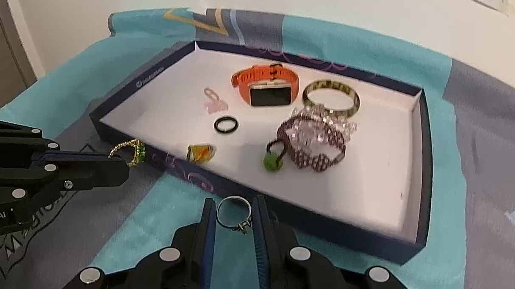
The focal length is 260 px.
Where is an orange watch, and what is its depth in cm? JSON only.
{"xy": [262, 85], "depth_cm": 24.7}
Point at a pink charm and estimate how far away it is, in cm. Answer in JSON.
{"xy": [215, 104], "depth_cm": 27.1}
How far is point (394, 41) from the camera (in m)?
0.284
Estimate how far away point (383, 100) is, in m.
0.249
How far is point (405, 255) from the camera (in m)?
0.121
